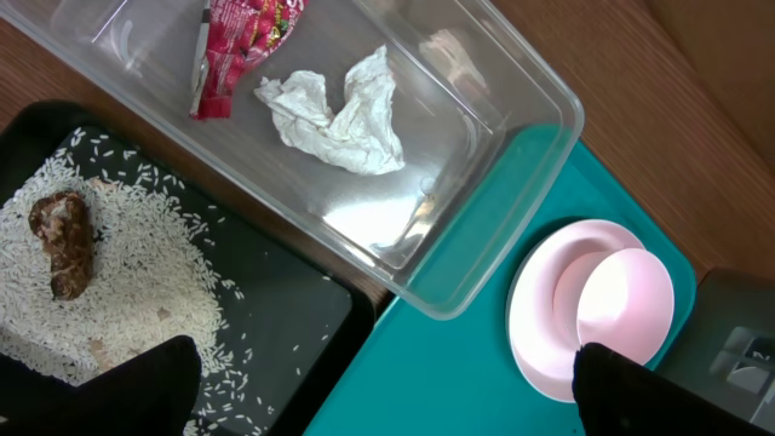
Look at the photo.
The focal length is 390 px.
Q: How far laterally do the gripper fingers have to travel to be aligned with the red wrapper?
[A] left: 3.9 inches [B] right: 3.9 inches
A: A
Q: Along the gripper's forward direction, how far do the fingertips have left to the red wrapper?
[A] 9.4 inches [B] 19.1 inches
A: A
Q: If you want to line up with the black tray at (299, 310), is it a left or a right move?
[A] left [B] right
A: A
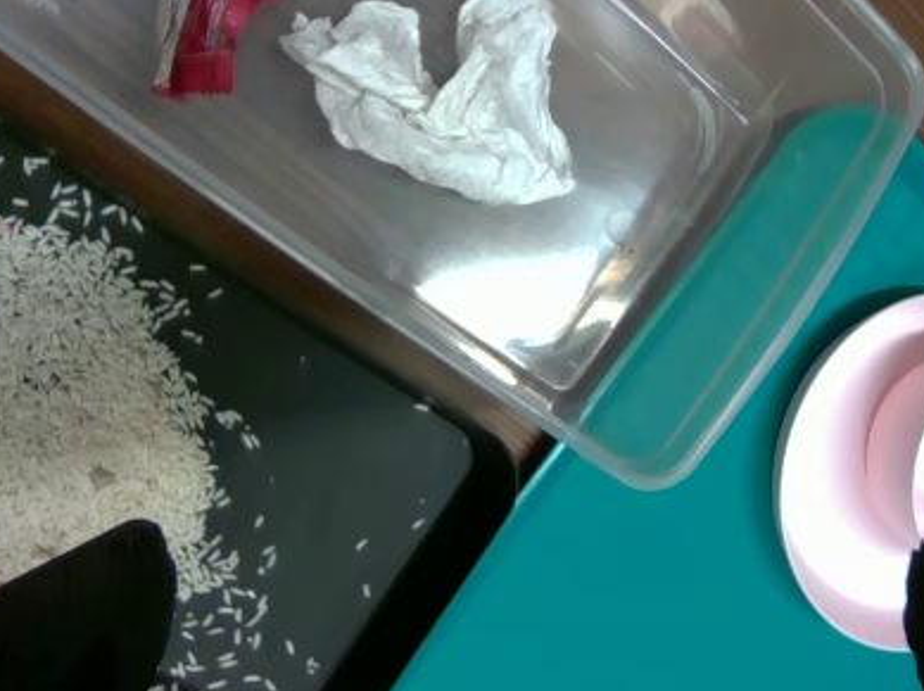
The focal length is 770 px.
Q: How far laterally do the gripper fingers have to travel to be aligned with the black tray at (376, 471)?
[A] left: 2.8 inches [B] right: 2.8 inches
A: A
Q: Along the gripper's forward direction, how far do the fingertips have left to the black tray?
[A] 20.8 inches [B] 12.5 inches [C] 7.5 inches [D] 4.5 inches
A: C
